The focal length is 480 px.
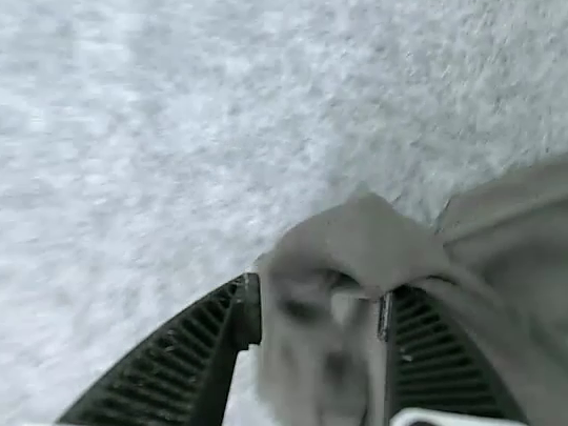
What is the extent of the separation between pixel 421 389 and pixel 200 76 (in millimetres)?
131

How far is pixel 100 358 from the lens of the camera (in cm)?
20.5

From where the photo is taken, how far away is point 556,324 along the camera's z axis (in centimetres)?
18.0

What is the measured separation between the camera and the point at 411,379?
8.8cm

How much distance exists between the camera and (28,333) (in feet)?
0.666

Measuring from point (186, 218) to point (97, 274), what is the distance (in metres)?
0.045

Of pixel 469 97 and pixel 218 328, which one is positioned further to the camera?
pixel 469 97

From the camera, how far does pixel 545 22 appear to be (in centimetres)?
16.8

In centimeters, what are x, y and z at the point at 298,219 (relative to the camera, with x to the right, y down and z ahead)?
(0.6, 0.2, 18.6)

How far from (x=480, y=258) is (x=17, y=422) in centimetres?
20.9

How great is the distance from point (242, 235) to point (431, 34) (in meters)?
0.101

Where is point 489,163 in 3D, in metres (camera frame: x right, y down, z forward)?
(0.078, -0.019, 0.182)

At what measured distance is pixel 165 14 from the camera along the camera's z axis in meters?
0.169

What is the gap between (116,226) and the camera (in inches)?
7.46

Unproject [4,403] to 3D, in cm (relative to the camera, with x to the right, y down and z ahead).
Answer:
(-12.4, 8.4, 21.2)

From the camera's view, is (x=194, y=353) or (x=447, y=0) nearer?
(x=194, y=353)

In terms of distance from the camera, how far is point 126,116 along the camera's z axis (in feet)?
0.585

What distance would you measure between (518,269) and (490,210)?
0.079ft

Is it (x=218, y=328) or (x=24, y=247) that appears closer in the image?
(x=218, y=328)

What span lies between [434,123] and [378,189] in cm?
3.2

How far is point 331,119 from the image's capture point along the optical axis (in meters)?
0.176
